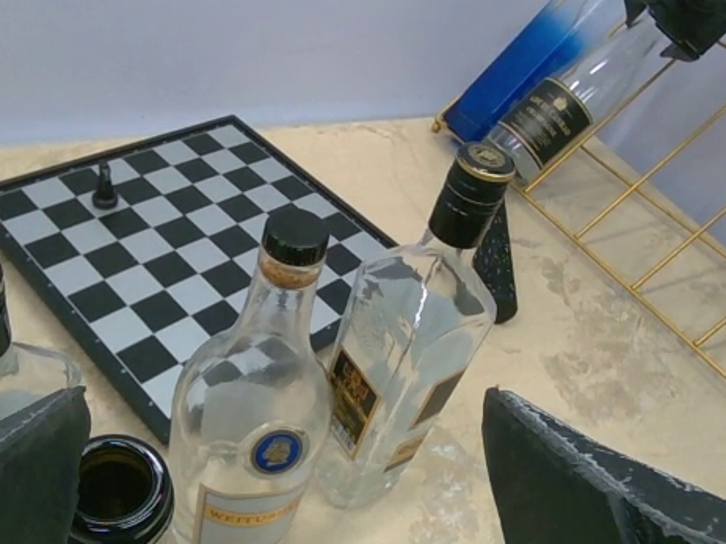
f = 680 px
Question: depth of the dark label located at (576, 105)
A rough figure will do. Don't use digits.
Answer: seventy-eight centimetres

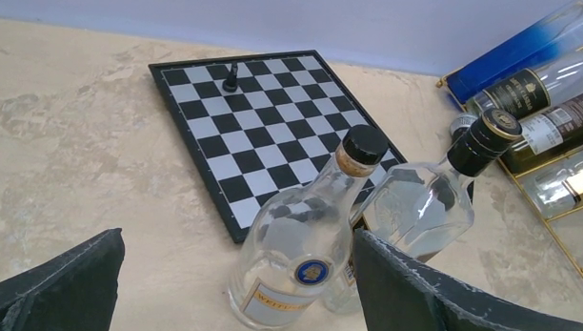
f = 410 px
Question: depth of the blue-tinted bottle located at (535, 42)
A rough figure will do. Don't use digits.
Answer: seventy-six centimetres

